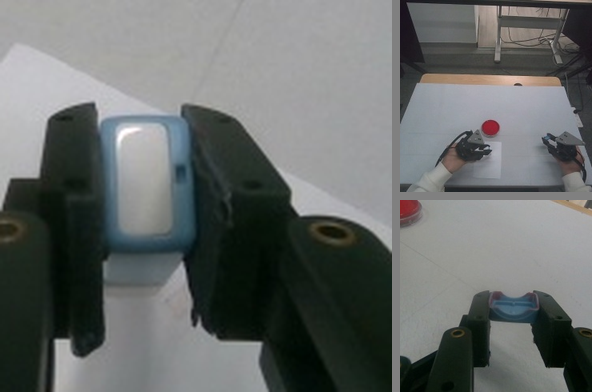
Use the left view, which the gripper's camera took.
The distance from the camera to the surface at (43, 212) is 3 inches.
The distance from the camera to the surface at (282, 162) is 7 inches.
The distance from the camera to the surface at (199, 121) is 4 inches.
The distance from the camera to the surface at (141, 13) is 8 inches.
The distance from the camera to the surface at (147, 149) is 4 inches.
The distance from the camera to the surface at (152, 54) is 7 inches.
